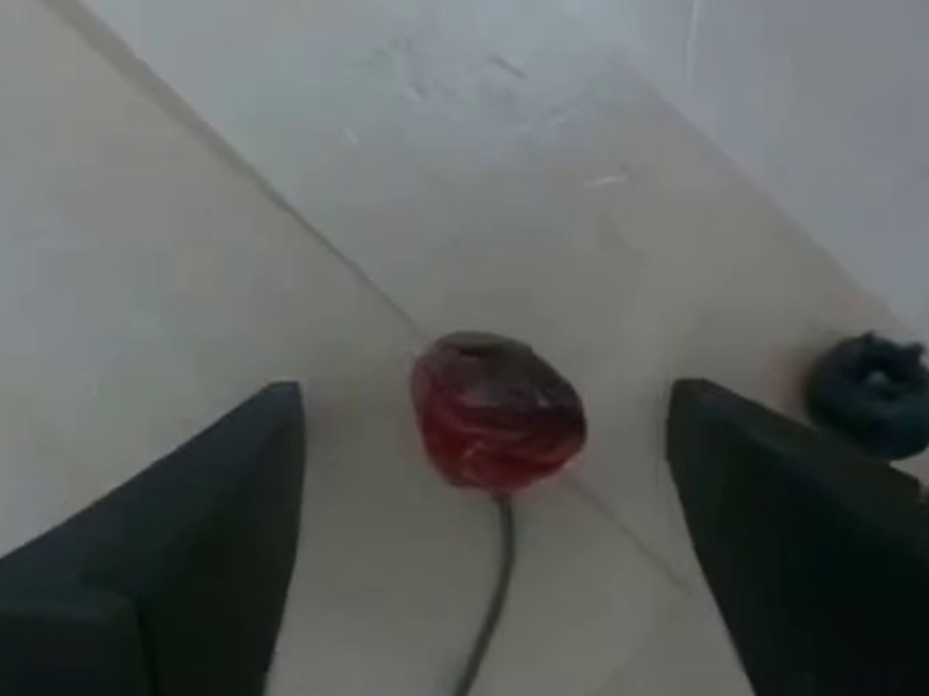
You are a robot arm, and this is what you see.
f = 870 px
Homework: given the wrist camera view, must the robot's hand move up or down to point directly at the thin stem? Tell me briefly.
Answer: The gripper should go down.
